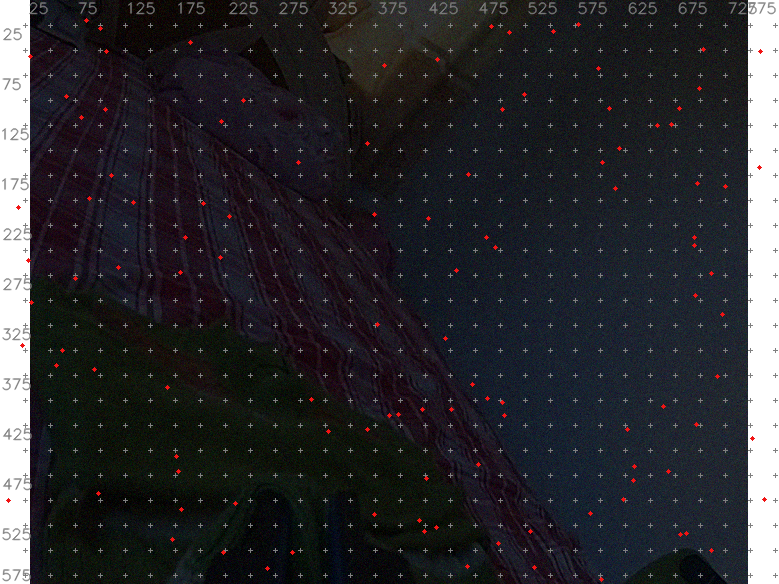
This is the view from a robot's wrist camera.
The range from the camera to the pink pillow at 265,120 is 1.42 meters.
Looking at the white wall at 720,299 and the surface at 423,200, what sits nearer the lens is the white wall at 720,299.
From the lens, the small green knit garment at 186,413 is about 0.32 meters away.
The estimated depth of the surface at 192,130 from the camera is 1.20 meters.
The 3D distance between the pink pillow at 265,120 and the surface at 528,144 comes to 1.41 meters.
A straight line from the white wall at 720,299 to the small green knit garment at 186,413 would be 1.76 meters long.
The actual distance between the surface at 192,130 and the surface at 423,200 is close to 1.28 meters.
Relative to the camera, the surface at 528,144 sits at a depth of 2.40 meters.
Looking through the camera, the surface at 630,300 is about 1.80 meters away.
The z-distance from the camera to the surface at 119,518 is 0.23 meters.
